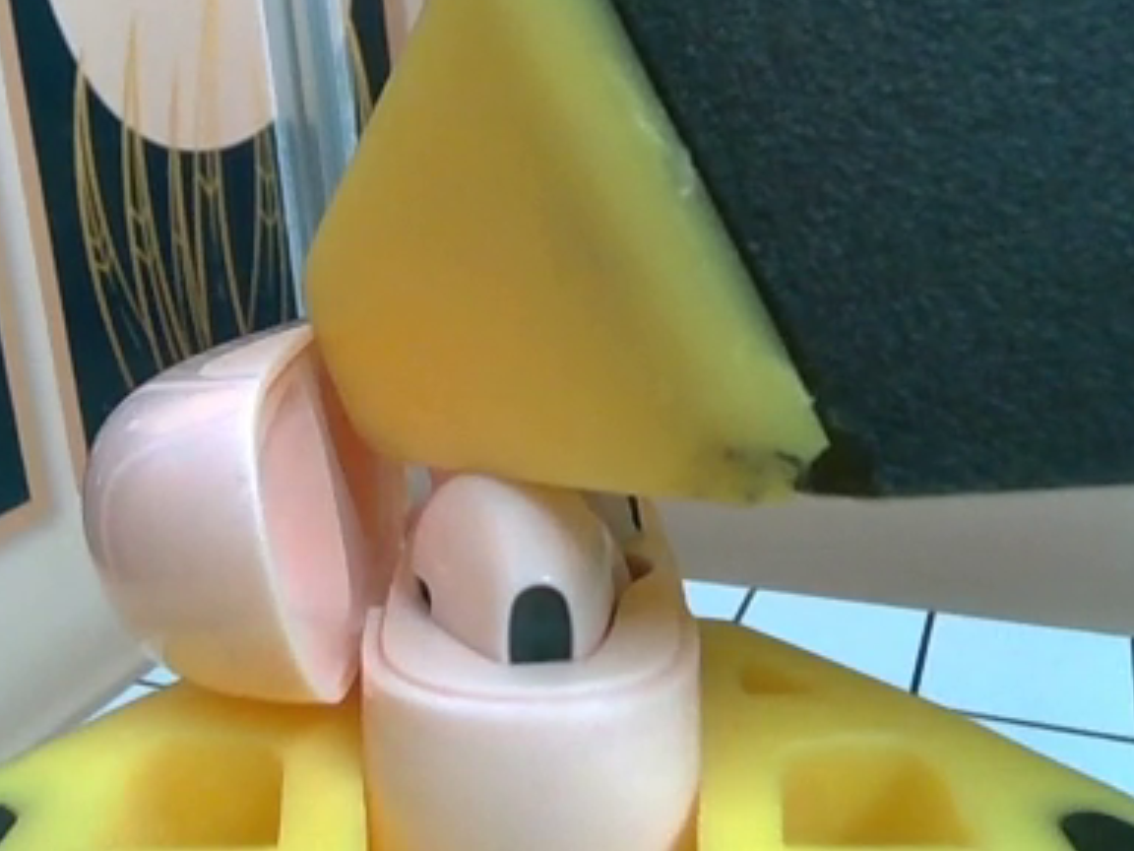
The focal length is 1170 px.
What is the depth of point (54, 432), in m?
0.636
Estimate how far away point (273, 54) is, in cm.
80.6
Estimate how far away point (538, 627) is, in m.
0.069
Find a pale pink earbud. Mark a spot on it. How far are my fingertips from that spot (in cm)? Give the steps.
Where the fingertips would meet: at (537, 680), depth ≈ 9.4 cm
Pale pink earbud: at (515, 565), depth ≈ 6.9 cm
Forward = object depth - fingertip depth = 6.9 - 9.4 = -2.5 cm
Right of the fingertips ≈ -0.2 cm
Down from the fingertips ≈ -1.6 cm
Straight-line distance = sqrt(forward^2 + right^2 + down^2) = sqrt((-2.5)^2 + (-0.2)^2 + (-1.6)^2) = 3.0 cm
